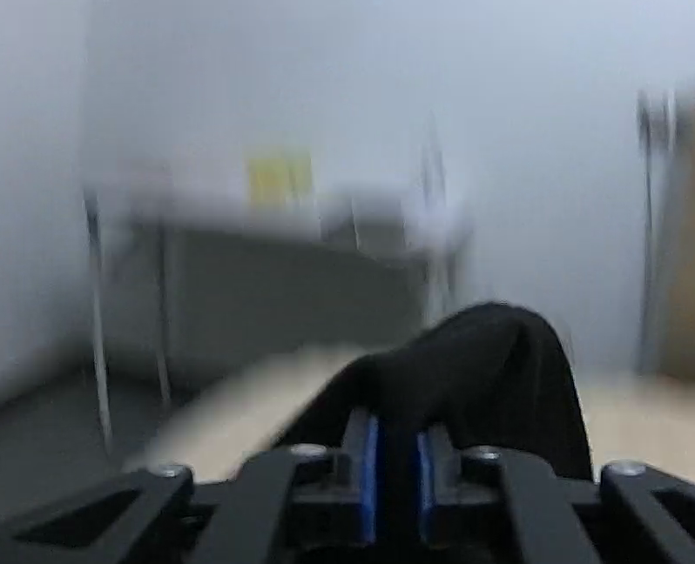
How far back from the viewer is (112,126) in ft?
6.601

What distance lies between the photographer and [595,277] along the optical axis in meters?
1.740

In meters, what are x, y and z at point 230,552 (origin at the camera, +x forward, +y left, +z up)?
(0.068, 0.014, -0.030)

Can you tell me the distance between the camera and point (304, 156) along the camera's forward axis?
1.859 meters

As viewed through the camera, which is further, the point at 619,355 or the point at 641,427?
the point at 619,355

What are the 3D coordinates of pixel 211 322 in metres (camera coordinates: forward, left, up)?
(2.164, 0.461, -0.136)

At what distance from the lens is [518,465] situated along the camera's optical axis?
9.2 cm

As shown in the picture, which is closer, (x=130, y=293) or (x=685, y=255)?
(x=685, y=255)

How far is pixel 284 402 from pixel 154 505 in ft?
2.782

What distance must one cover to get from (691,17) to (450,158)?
30.99 inches

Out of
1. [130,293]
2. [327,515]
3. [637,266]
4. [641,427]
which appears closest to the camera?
[327,515]

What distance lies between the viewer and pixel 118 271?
2.220m

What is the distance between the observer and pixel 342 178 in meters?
1.846

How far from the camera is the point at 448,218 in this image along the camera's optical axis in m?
1.656

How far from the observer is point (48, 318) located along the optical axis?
7.262 ft

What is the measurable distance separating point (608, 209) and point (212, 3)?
1301 millimetres

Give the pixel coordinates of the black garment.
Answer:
(495,352)

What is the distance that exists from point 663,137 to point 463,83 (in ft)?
1.858
